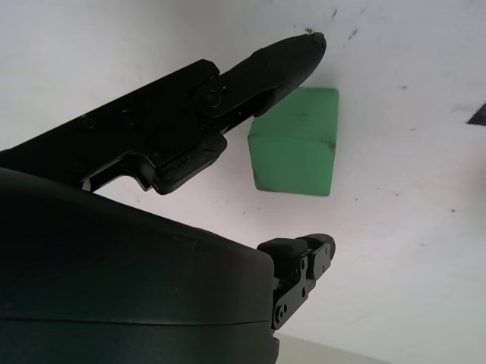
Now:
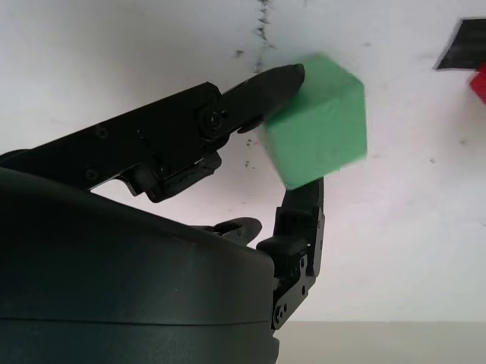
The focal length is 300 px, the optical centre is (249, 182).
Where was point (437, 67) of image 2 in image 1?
[468, 122]
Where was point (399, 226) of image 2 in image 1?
[408, 267]
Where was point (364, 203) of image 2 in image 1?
[376, 236]
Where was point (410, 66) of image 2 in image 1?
[442, 116]
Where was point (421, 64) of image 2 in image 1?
[453, 116]
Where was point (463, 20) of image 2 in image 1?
out of view
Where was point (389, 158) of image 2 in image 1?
[408, 198]
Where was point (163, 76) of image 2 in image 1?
hidden
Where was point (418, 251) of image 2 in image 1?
[424, 297]
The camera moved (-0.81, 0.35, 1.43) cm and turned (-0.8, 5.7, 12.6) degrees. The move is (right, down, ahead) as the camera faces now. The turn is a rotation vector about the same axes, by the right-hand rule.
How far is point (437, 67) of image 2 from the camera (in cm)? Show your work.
Match in image 1: (468, 122)
Lens distortion: small
Without the rotation = (468, 122) rotated by (0.8, -5.7, -12.6) degrees = (409, 81)
Shift in x = 409 − 437 = -28 px
Pixels from centre = 409 − 249 = 160 px
Depth = (focal length × move right − pixels from centre × move ahead) / shift = (300 × (-0.81) − 160 × 1.43) / (-28) = (-243 − 228.8) / (-28) = -471.8 / (-28) = 16.9 cm
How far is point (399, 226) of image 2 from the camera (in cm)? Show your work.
Match in image 1: (408, 267)
Lens distortion: small
Without the rotation = (408, 267) rotated by (0.8, -5.7, -12.6) degrees = (385, 227)
Shift in x = 385 − 399 = -14 px
Pixels from centre = 385 − 249 = 136 px
Depth = (focal length × move right − pixels from centre × move ahead) / shift = (300 × (-0.81) − 136 × 1.43) / (-14) = (-243 − 194.48) / (-14) = -437.48 / (-14) = 31.2 cm
